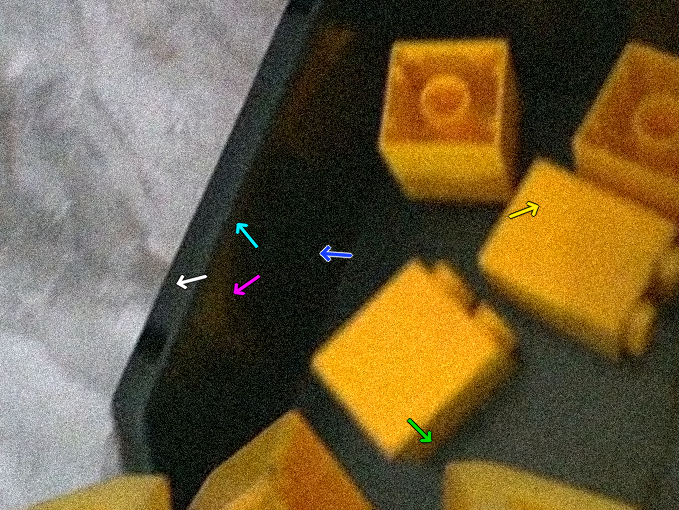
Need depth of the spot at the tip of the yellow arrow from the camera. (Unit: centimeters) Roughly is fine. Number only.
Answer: 23
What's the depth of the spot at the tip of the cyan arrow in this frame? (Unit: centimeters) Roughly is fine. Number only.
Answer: 21
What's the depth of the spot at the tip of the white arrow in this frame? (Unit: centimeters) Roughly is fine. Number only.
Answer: 20
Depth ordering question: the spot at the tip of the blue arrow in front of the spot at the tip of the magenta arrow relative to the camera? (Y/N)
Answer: N
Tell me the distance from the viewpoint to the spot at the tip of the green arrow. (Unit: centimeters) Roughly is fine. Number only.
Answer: 24
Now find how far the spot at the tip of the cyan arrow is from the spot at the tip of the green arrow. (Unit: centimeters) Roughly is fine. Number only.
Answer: 8
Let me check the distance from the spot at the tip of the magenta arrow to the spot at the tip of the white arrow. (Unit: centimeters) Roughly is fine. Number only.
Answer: 2
